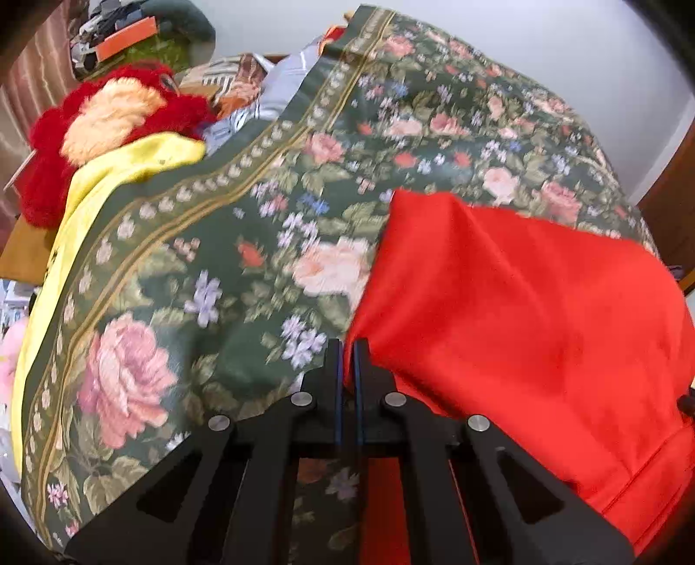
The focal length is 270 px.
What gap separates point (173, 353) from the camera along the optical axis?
0.310ft

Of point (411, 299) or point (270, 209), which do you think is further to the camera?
point (270, 209)

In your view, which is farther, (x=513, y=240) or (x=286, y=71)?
(x=286, y=71)

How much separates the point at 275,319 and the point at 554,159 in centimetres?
32.1

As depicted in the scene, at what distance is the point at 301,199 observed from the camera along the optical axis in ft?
0.690

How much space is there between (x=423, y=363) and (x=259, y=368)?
0.074m

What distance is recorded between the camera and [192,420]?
0.087 meters

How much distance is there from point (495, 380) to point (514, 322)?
0.114ft

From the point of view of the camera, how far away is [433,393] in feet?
0.344

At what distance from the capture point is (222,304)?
126 mm

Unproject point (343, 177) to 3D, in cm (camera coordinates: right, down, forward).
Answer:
(-0.3, -9.8, 23.9)

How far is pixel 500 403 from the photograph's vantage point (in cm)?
9.5

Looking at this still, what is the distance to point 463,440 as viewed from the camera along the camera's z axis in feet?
0.198

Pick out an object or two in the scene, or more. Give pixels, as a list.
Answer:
- red plush toy [104, 116]
- yellow cloth [107, 174]

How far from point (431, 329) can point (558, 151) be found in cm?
39.8

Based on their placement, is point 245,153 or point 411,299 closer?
point 411,299

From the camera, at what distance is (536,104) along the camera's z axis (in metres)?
0.334

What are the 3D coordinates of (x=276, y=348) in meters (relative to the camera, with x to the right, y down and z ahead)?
(-0.034, 0.032, 0.123)
